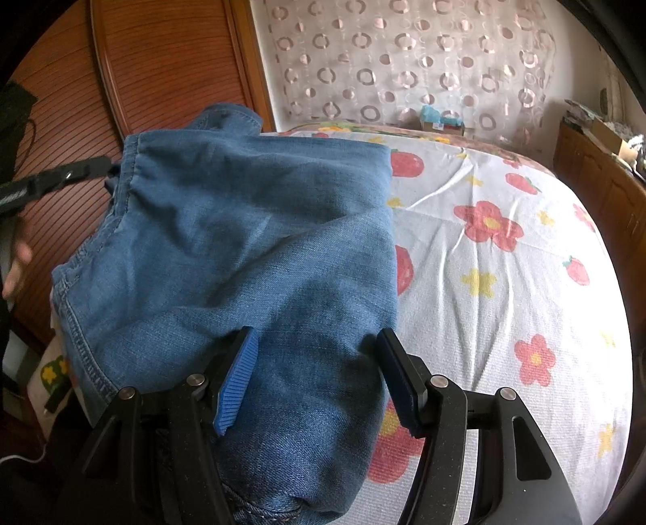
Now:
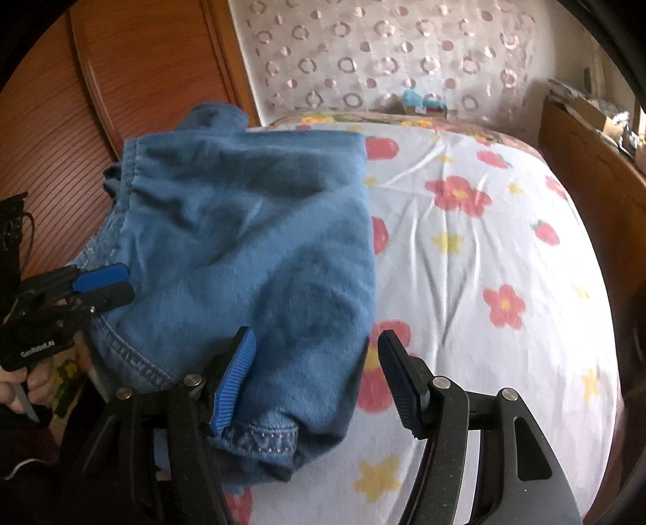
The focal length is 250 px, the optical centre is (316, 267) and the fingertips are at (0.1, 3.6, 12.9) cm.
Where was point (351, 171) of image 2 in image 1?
[374, 188]
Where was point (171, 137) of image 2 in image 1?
[174, 135]
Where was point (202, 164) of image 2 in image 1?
[205, 169]
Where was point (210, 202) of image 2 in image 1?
[210, 214]
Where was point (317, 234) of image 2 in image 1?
[331, 270]
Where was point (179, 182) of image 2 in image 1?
[178, 187]
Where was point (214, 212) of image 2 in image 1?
[212, 226]
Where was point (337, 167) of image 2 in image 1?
[358, 184]
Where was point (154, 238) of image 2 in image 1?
[147, 249]
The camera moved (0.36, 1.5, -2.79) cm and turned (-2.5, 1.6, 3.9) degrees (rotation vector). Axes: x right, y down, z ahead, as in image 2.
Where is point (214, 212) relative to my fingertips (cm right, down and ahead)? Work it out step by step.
Match in image 1: (212, 226)
Lens distortion: too large to triangulate
Estimated depth ≈ 19.5 cm
Right of the camera ≈ -8.6 cm
Down from the camera ≈ -4.7 cm
From the fingertips = (right, down, depth) − fingertips = (-8.6, -4.7, 19.5) − (0.1, 3.6, 12.9) = (-8.7, -8.3, 6.6) cm
Would closing now pinch that exact spot? no
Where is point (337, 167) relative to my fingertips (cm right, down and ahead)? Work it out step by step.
Match in image 1: (358, 184)
Lens distortion: small
Without the rotation = (358, 184) rotated by (2.5, -1.6, -3.9) degrees = (345, 170)
Disparity in x = 345 − 337 = 8 px, too small to triangulate
Estimated depth ≈ 18.5 cm
Right of the camera ≈ 1.7 cm
Down from the camera ≈ -7.8 cm
From the fingertips = (right, down, depth) − fingertips = (1.7, -7.8, 18.5) − (0.1, 3.6, 12.9) = (1.6, -11.4, 5.6) cm
Would closing now pinch that exact spot? no
